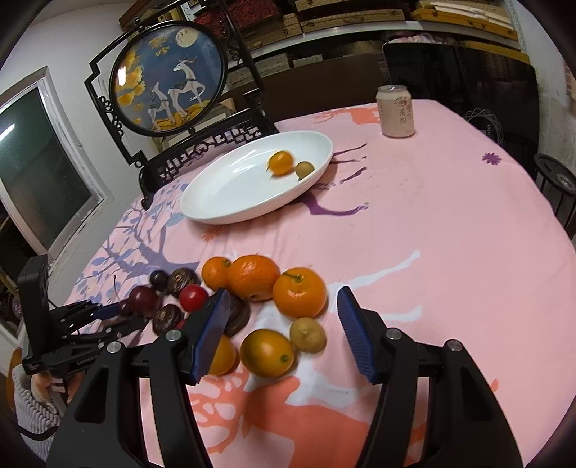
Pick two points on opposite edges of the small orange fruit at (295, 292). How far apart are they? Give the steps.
Physical size ≈ 4.0 cm
Edges: (273, 292), (326, 292)
Size in pixels = 326 − 273 = 53 px
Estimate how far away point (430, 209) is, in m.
0.194
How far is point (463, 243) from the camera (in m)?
0.152
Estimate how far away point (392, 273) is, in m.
0.166
